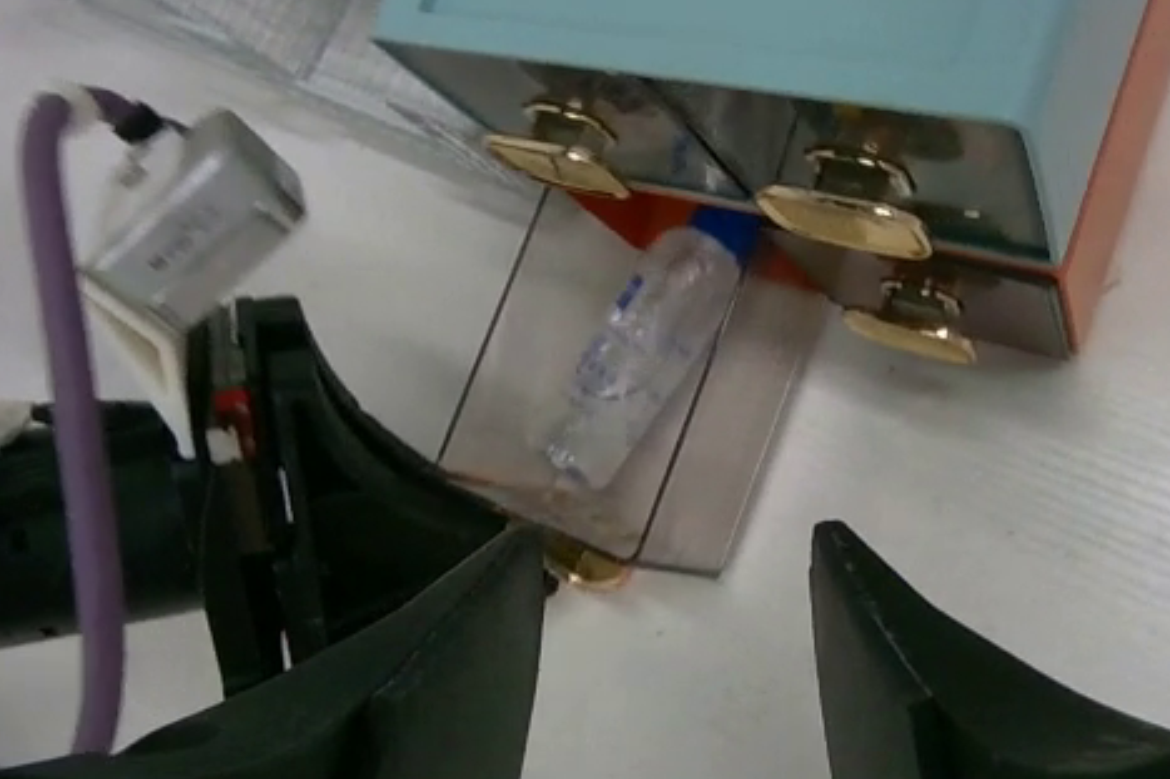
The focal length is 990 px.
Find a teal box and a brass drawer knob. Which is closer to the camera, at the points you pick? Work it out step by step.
Teal box: pixel (853, 23), depth ≈ 18.7 cm
Brass drawer knob: pixel (564, 146), depth ≈ 24.3 cm
Comparison: 18.7 < 24.3
Answer: teal box
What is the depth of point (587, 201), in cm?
32.5
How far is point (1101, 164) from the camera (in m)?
0.23
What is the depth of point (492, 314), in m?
0.40
